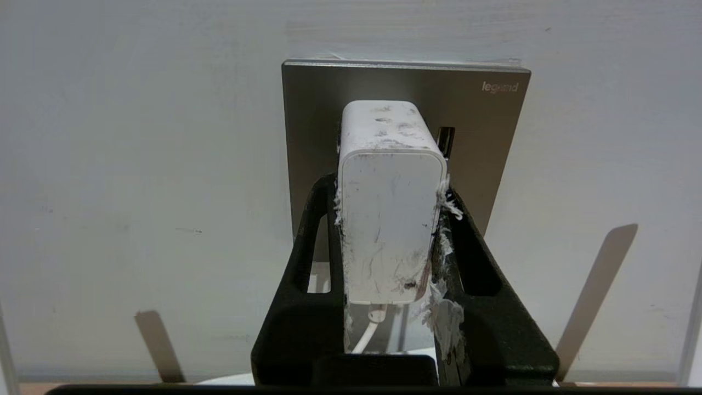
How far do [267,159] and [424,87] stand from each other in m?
0.077

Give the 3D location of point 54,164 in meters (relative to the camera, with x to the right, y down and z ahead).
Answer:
(-0.138, -0.018, 0.164)

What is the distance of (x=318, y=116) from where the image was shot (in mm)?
145

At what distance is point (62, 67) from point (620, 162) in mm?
256

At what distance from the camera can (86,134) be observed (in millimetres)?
160

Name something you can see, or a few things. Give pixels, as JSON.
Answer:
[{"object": "wall socket", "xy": [482, 142]}, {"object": "adapter", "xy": [390, 203]}]

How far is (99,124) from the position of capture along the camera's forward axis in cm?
15.8

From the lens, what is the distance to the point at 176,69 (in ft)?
0.489

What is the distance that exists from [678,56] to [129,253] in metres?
0.279

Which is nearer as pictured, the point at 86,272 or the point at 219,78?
the point at 219,78

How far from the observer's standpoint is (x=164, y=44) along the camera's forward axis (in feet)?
0.475

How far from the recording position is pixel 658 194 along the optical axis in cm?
18.2

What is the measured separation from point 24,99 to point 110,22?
52mm

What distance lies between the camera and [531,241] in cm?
18.8

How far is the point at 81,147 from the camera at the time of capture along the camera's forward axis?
16.2 centimetres

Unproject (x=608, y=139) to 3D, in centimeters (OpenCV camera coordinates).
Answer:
(12.3, -3.0, 16.8)
